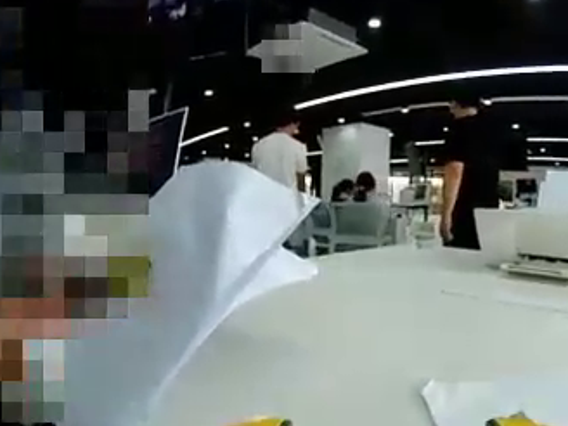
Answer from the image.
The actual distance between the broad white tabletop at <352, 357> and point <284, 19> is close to 3.36 m.
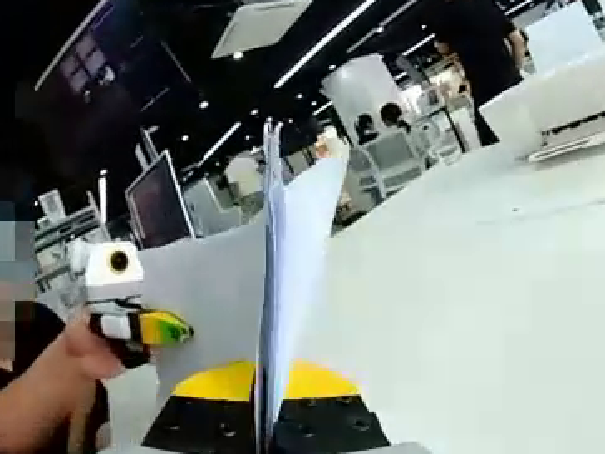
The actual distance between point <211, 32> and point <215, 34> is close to 0.09 m.
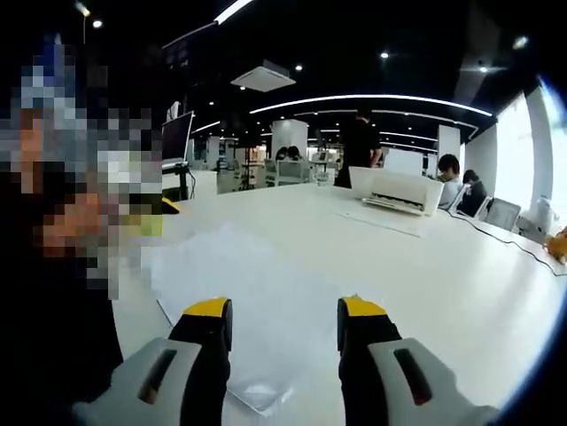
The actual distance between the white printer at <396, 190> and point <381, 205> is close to 0.10 m.
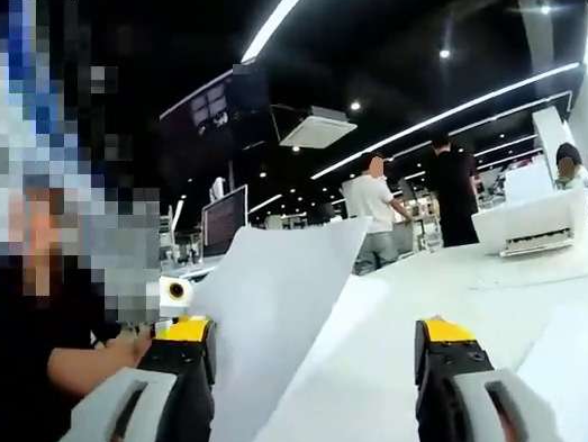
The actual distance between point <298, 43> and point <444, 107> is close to 2.93 m.
